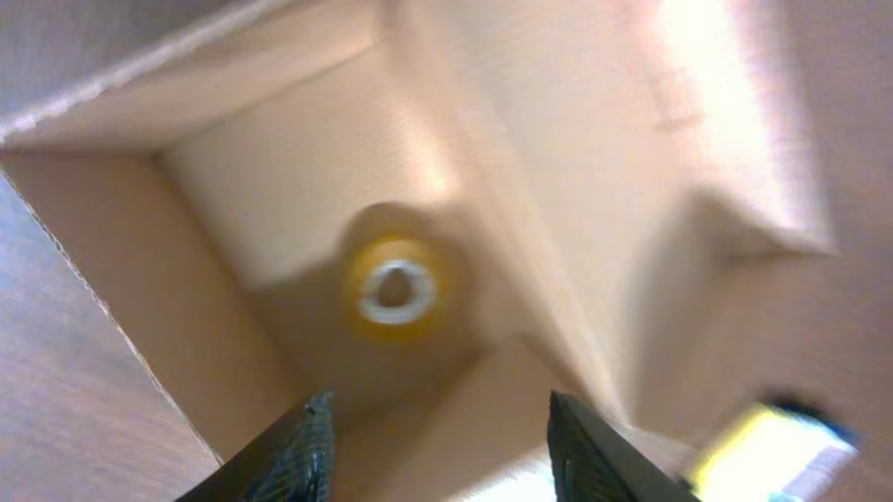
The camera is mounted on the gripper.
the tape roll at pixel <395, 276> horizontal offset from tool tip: Left: 27 millimeters.
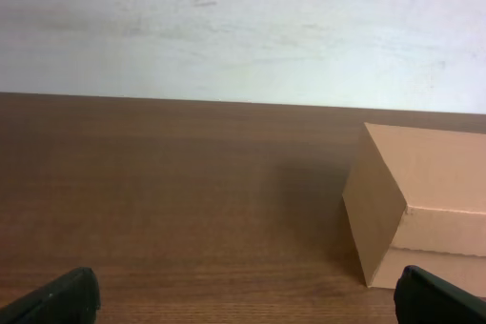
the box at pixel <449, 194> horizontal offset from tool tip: Right: 153 millimeters.
